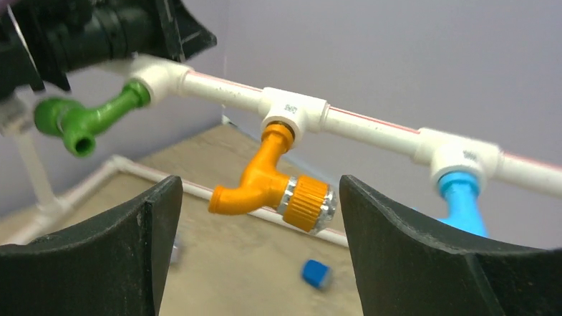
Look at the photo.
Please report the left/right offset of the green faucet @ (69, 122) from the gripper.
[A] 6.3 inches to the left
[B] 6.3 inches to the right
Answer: A
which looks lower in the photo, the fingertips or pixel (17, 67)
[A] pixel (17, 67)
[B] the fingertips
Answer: B
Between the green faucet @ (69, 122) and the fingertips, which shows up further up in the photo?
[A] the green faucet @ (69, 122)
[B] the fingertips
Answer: A
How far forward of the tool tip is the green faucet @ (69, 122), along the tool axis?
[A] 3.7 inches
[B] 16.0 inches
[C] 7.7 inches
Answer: A
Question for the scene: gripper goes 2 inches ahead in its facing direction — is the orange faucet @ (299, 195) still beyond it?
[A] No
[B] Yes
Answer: A
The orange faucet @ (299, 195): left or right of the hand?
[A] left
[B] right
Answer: B
